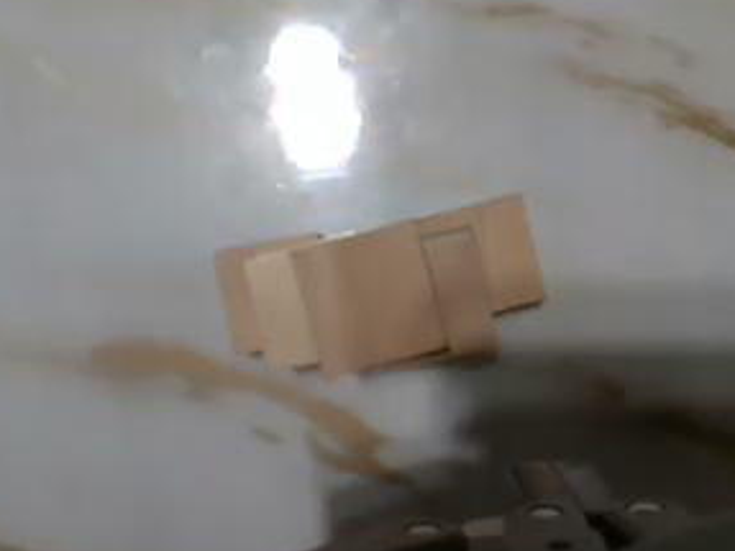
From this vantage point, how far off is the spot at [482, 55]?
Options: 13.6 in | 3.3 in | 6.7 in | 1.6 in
13.6 in
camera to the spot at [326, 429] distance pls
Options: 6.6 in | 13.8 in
13.8 in
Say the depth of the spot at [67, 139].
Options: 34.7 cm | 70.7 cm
34.7 cm
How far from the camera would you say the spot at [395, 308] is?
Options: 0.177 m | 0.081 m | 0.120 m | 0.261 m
0.261 m
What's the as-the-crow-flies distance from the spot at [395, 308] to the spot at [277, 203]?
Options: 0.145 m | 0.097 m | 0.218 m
0.097 m
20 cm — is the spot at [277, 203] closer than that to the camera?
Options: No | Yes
No
